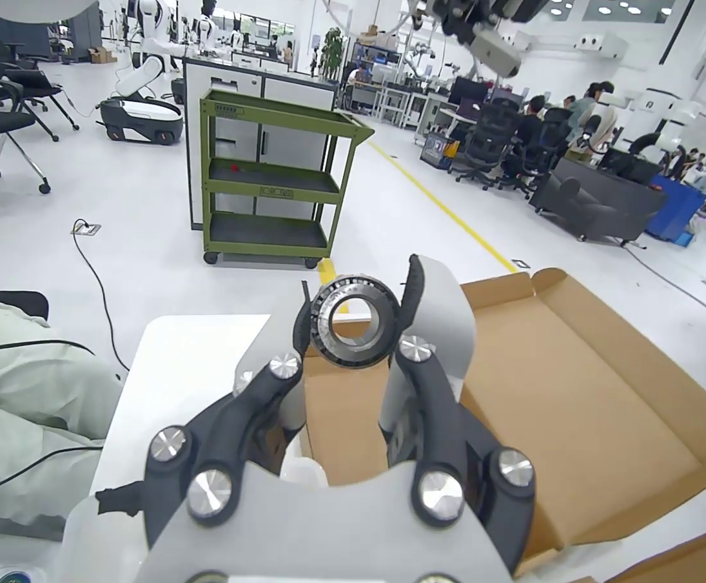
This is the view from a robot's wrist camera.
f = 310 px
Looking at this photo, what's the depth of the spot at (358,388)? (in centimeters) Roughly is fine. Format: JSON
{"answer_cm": 45}

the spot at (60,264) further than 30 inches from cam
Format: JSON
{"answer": true}

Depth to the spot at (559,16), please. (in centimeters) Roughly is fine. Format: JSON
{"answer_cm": 481}

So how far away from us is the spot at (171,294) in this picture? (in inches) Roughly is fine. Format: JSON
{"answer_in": 51}

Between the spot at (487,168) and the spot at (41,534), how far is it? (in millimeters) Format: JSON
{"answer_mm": 3929}

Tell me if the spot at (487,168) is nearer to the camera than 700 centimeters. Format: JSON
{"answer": true}

